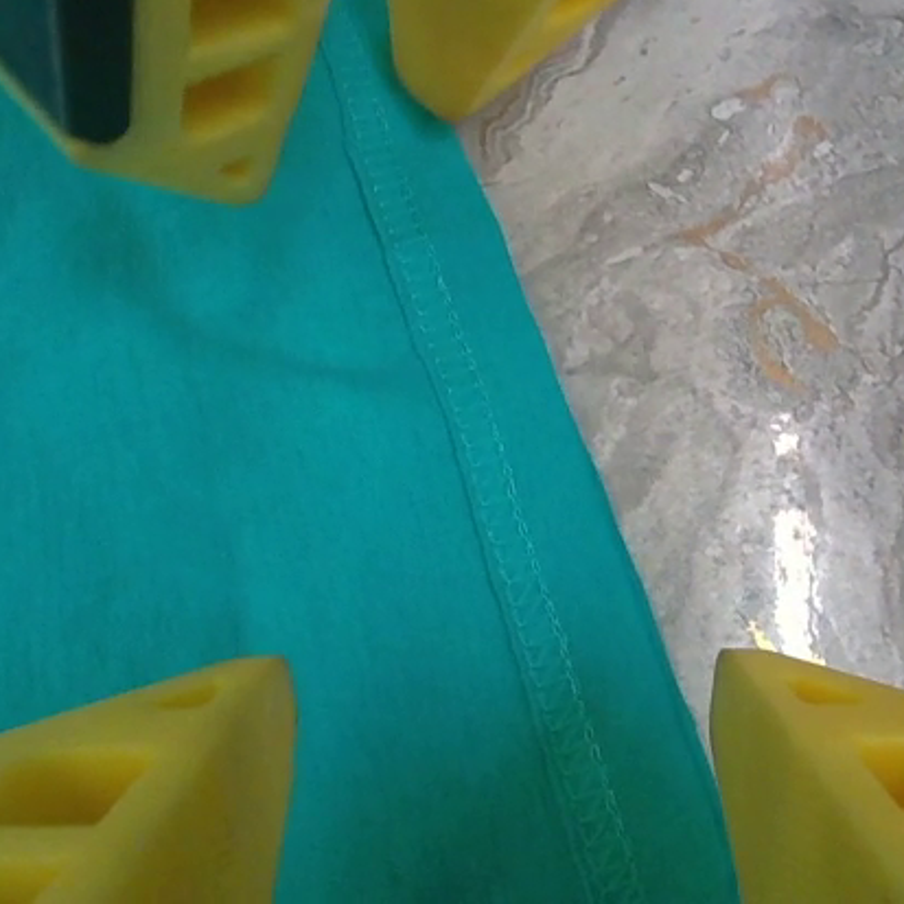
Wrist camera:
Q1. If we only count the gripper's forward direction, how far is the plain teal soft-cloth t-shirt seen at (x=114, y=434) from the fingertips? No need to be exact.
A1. 4 centimeters

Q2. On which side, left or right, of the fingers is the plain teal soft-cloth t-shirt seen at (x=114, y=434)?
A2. left

